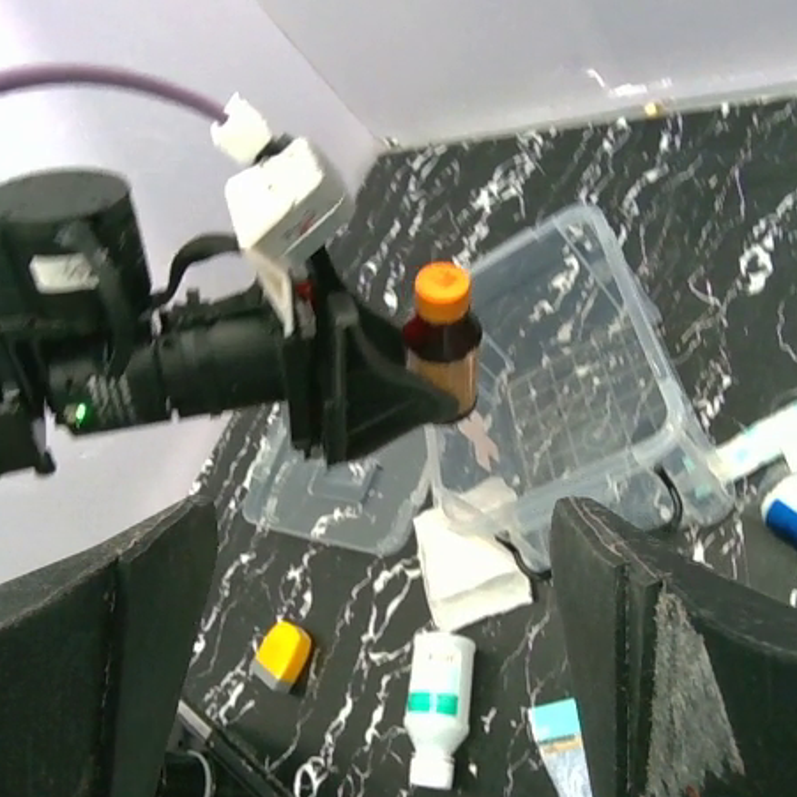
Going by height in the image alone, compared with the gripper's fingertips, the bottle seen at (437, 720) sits lower.
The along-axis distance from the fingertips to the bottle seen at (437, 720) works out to 6.5 centimeters.
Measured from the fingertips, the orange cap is 23.3 centimeters away.
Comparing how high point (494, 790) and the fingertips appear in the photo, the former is lower.
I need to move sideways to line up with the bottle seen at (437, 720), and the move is 2.1 centimeters right.
